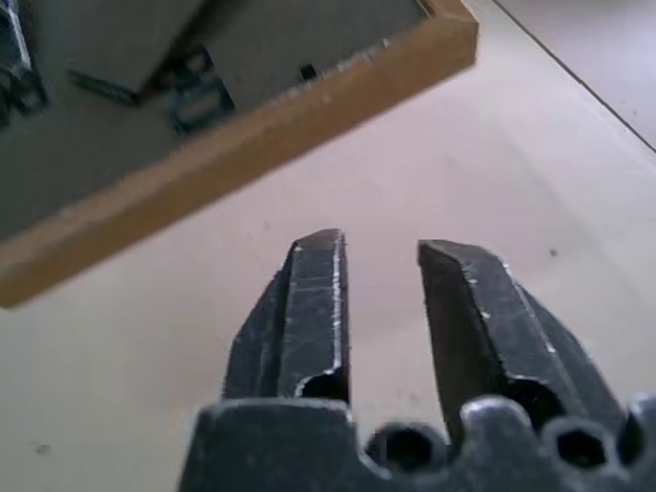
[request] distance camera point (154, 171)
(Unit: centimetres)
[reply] Maybe 15.0 centimetres.
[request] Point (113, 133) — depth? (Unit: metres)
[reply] Somewhere near 0.161 metres.
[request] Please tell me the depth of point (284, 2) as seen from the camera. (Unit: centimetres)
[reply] Roughly 16.8 centimetres from the viewpoint.
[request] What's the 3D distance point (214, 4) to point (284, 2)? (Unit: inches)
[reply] Roughly 0.9 inches.
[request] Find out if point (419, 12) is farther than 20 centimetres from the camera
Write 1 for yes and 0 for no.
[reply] 0
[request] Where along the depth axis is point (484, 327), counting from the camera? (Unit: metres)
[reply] Depth: 0.073 metres.
